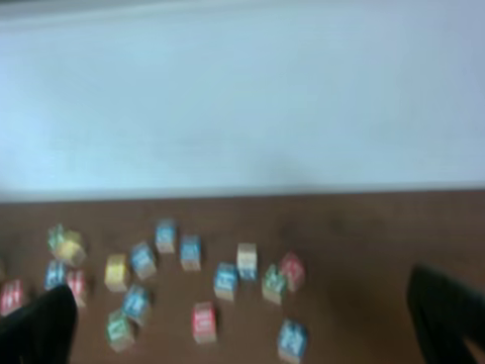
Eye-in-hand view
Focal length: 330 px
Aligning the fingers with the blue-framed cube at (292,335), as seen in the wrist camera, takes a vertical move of 29.5 cm down.
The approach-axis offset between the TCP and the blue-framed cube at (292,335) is 23.8 cm.
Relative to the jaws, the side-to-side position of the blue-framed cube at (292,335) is 8.1 cm right.
